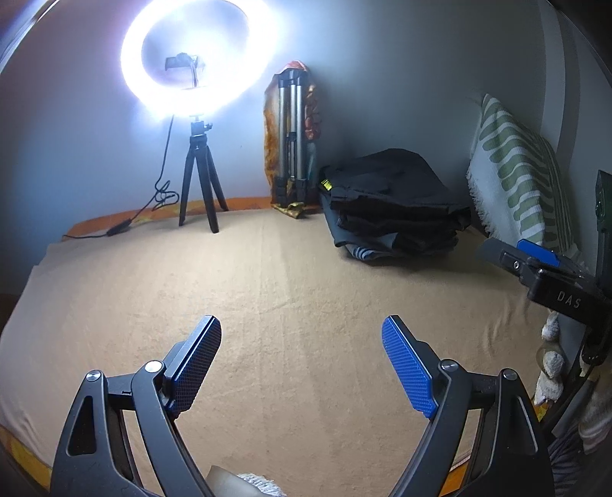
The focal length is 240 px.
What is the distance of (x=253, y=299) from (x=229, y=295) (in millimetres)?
34

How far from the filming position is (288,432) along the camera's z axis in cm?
16.6

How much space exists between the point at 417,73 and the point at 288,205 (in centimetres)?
47.9

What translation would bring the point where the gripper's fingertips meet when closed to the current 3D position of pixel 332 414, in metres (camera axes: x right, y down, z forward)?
(0.031, 0.117, 0.052)

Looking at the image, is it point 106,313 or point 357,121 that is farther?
point 357,121

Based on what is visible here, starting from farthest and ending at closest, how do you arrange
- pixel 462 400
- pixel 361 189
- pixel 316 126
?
pixel 316 126, pixel 361 189, pixel 462 400

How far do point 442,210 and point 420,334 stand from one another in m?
0.195

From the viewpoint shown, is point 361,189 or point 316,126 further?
point 316,126

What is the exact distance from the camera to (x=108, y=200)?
1.469 ft

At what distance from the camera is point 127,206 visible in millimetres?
475

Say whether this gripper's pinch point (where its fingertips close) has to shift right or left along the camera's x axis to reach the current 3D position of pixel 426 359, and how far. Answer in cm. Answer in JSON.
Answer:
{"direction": "right", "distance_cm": 4.7}

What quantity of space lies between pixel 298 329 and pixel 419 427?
0.181 meters

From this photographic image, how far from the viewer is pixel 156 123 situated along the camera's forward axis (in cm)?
37.8

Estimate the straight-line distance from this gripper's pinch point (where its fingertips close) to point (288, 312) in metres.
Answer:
0.157

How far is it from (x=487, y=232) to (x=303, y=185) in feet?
1.681

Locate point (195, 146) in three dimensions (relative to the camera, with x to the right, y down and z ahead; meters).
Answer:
(-0.180, -0.185, 0.344)

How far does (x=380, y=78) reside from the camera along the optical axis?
0.403 metres

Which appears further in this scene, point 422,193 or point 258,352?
point 422,193

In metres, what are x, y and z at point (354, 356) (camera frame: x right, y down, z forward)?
(0.060, 0.112, 0.236)

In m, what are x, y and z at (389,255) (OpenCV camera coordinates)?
(0.146, 0.002, 0.363)

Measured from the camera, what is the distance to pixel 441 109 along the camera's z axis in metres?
0.459

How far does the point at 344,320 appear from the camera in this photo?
0.276m

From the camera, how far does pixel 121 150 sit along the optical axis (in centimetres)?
38.7

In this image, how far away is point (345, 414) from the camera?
0.182m

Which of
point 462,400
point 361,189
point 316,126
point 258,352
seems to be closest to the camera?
point 462,400

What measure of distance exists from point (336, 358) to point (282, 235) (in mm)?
243

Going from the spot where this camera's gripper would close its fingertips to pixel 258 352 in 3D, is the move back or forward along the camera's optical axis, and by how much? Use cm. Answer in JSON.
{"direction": "forward", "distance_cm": 10.4}
